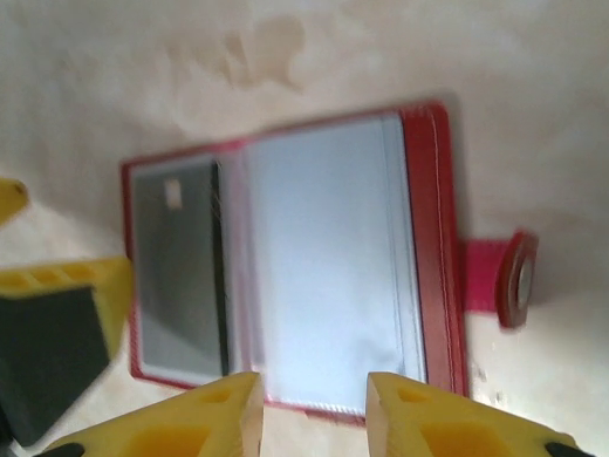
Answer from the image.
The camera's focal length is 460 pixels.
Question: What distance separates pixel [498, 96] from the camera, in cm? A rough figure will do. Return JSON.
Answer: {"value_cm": 13}

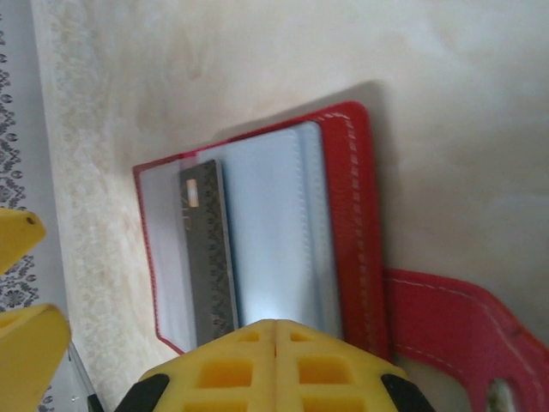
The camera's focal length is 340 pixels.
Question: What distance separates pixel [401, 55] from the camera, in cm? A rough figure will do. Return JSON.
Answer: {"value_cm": 7}

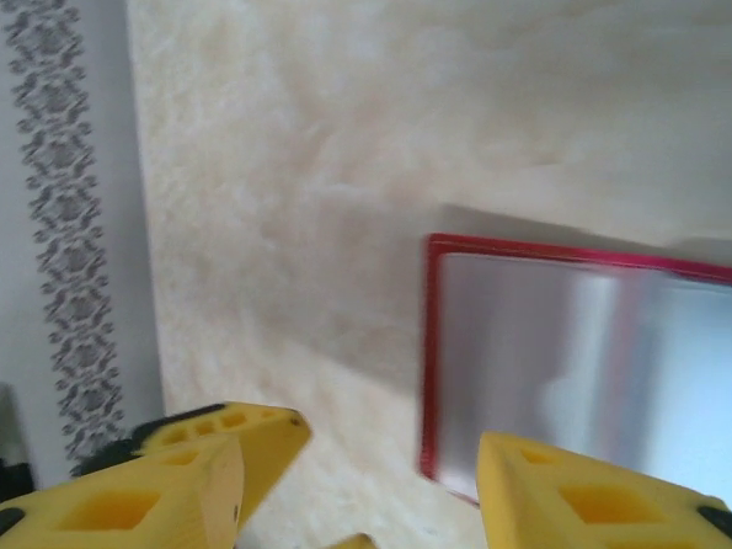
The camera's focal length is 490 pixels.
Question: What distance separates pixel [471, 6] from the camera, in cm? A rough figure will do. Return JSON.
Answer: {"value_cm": 17}

